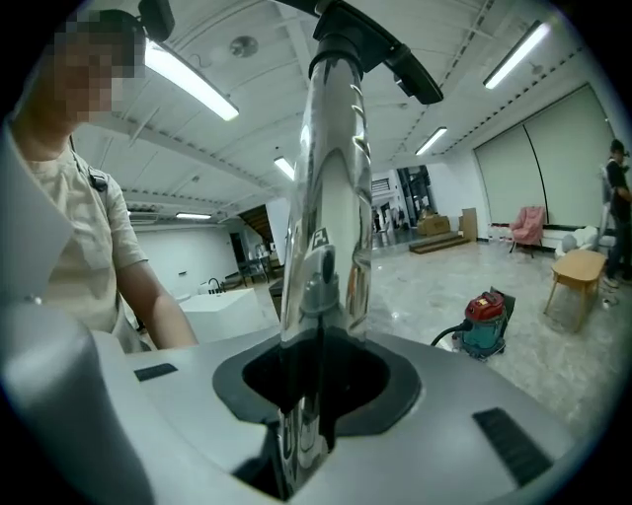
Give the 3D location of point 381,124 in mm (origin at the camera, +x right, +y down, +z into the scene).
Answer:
(1214, -2373, 2150)

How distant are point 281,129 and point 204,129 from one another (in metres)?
1.15

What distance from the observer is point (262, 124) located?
5.664ft

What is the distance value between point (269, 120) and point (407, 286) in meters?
3.29

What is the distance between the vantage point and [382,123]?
2.13m

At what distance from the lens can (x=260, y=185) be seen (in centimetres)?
353.2

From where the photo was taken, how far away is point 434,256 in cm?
308.1

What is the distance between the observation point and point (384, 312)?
1.70m

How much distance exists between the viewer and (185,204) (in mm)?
3015

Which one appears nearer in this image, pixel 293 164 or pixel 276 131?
pixel 276 131

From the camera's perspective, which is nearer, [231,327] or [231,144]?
[231,327]

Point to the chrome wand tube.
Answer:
(331, 187)

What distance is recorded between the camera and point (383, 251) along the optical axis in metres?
4.47

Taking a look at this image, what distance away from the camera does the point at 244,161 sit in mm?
2509

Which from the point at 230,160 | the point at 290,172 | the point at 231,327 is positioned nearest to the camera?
the point at 231,327

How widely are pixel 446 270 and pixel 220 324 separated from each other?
3.60 m

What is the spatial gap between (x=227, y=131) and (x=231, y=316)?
255.6 centimetres

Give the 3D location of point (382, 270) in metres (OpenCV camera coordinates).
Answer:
(1.498, 0.424, 3.204)
